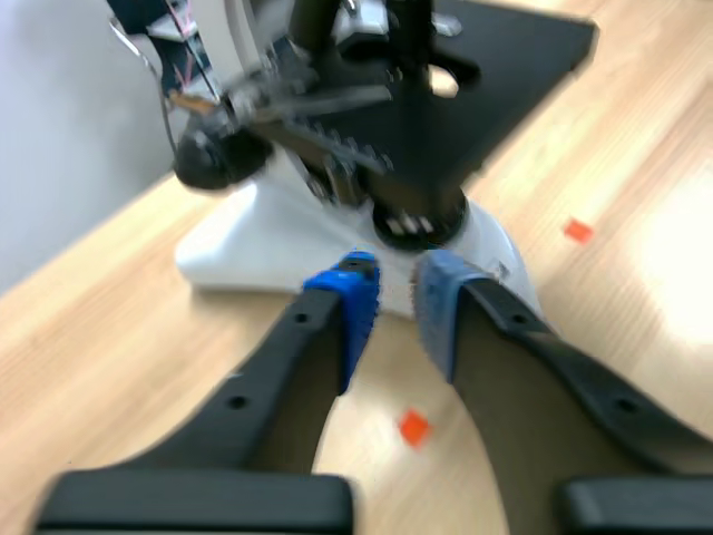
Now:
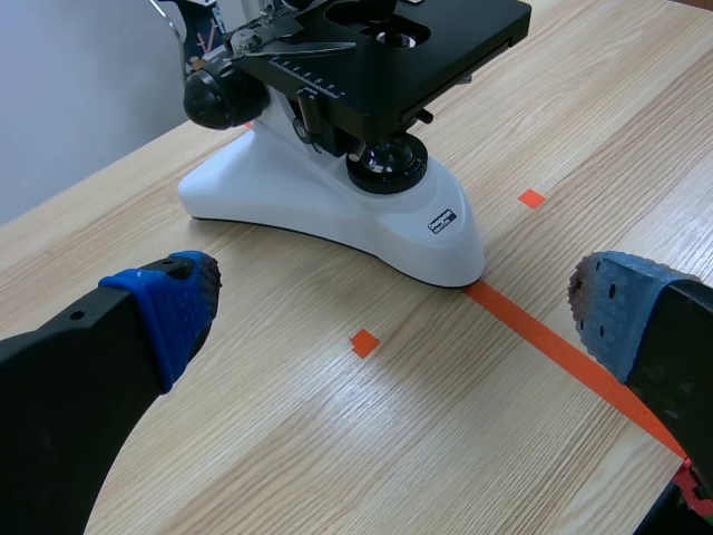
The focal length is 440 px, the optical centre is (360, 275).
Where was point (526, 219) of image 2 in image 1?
[578, 257]
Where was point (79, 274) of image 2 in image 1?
[71, 367]
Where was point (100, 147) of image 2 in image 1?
[85, 194]
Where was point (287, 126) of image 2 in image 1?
[298, 181]
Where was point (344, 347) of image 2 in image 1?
[393, 435]
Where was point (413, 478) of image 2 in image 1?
out of view
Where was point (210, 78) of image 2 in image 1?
[205, 139]
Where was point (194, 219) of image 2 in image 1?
[195, 289]
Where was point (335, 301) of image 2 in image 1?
[374, 378]
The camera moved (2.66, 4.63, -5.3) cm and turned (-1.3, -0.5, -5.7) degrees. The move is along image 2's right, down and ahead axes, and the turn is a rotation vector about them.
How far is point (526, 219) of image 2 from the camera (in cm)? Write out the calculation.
Same point in image 1: (578, 257)
Lens distortion: small
Without the rotation = (578, 257) rotated by (1.3, 0.5, 5.7) degrees = (584, 269)
Parallax in x = 584 - 526 = 58 px
Pixels from centre = 584 - 360 = 224 px
Depth = (focal length * move right - pixels from centre * move ahead) / parallax = (440 * 2.66 - 224 * (-5.3)) / 58 = (1170.4 - (-1187.2)) / 58 = 2357.6 / 58 = 40.6 cm
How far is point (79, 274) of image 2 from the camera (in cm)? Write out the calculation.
Same point in image 1: (71, 367)
Lens distortion: small
Without the rotation = (71, 367) rotated by (1.3, 0.5, 5.7) degrees = (70, 328)
Parallax in y = 328 - 274 = 54 px
Pixels from centre = 328 - 275 = 53 px
Depth = (focal length * move down - pixels from centre * move ahead) / parallax = (440 * 4.63 - 53 * (-5.3)) / 54 = (2037.2 - (-280.9)) / 54 = 2318.1 / 54 = 42.9 cm
